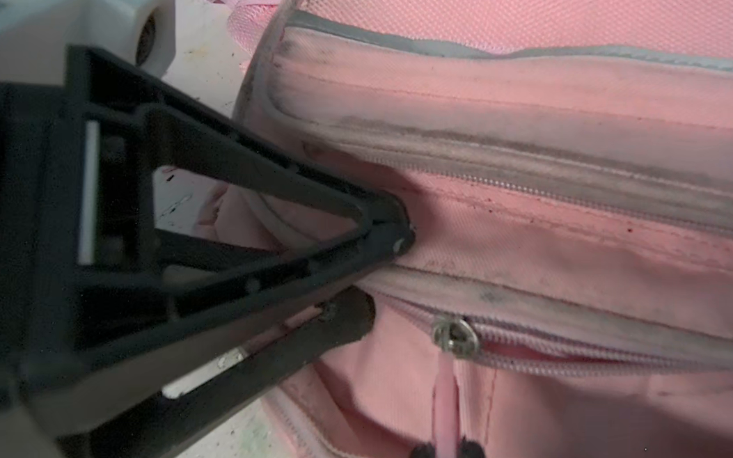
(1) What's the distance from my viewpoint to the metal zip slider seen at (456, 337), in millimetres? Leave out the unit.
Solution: 135
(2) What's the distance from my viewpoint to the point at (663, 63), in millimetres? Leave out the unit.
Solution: 128
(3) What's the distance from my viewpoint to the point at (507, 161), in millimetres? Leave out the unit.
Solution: 130
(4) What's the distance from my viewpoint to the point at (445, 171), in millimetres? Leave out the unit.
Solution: 139
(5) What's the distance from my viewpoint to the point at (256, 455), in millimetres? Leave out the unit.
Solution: 224
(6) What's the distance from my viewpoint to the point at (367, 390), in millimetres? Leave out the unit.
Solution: 158
